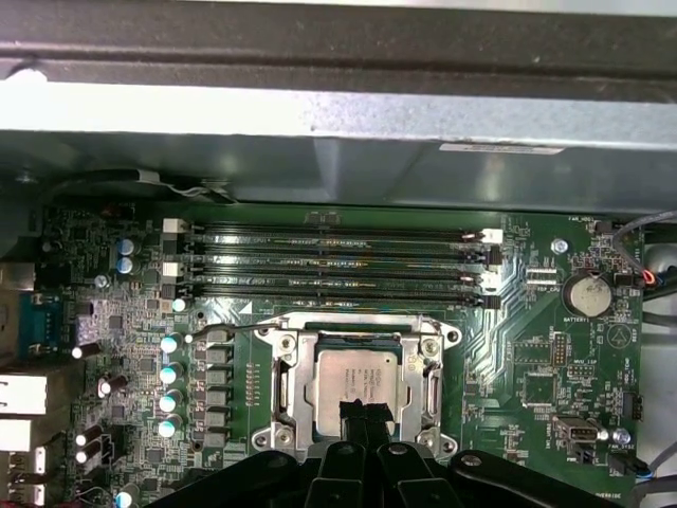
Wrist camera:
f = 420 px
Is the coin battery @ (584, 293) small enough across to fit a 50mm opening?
Yes
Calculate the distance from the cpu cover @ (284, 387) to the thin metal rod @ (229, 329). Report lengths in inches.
About 1.5in
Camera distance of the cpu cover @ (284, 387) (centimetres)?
About 20.5cm
